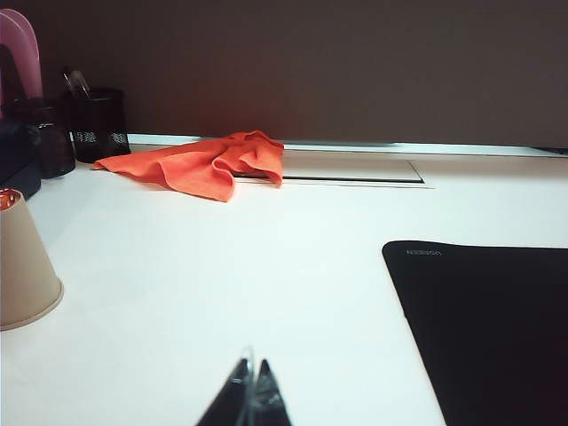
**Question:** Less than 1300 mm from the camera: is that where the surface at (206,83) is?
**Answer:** yep

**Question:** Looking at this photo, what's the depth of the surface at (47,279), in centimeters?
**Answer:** around 33.5 cm

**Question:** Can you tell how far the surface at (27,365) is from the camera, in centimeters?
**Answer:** around 28.7 cm

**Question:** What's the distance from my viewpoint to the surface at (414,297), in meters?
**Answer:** around 0.360 m

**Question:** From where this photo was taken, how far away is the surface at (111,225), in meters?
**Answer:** around 0.464 m

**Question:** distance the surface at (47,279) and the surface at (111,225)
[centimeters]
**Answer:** around 13.5 cm

